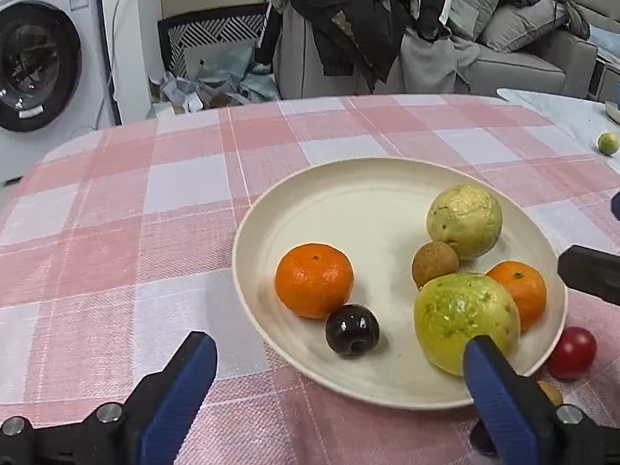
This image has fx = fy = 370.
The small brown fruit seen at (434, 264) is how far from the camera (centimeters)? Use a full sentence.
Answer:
Measured from the camera, the small brown fruit seen at (434, 264) is 19.4 centimeters away.
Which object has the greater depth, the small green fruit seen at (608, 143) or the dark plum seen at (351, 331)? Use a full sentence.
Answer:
Depth comparison of the small green fruit seen at (608, 143) and the dark plum seen at (351, 331): the farther is the small green fruit.
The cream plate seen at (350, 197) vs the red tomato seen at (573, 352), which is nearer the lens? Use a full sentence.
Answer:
Comparing the cream plate seen at (350, 197) and the red tomato seen at (573, 352), the smaller distance from the camera belongs to the red tomato.
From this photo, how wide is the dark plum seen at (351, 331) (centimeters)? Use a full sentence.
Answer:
A grasp on the dark plum seen at (351, 331) requires a jaw opening of about 2.5 centimeters.
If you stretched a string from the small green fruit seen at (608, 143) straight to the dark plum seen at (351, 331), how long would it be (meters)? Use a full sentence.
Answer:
The segment joining the small green fruit seen at (608, 143) and the dark plum seen at (351, 331) has a length of 0.738 meters.
